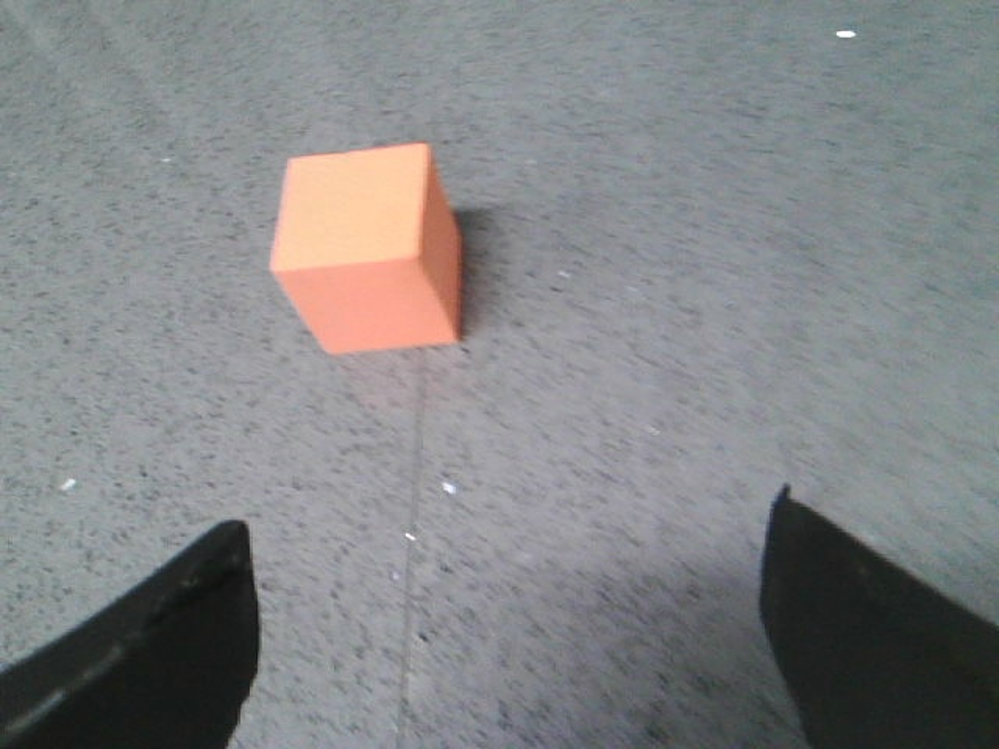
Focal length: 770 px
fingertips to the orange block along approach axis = 0.187 meters
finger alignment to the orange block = left: 0.053 meters, then up: 0.004 meters
